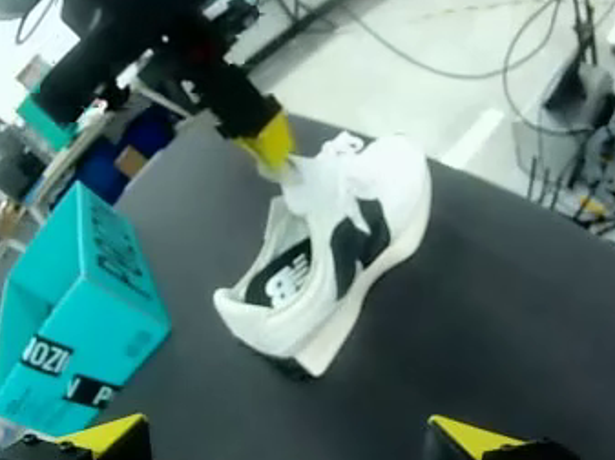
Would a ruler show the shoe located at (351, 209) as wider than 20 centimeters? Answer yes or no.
No.
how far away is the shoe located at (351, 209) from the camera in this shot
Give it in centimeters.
34.8 centimeters.
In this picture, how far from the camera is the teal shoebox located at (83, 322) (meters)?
0.437 meters.
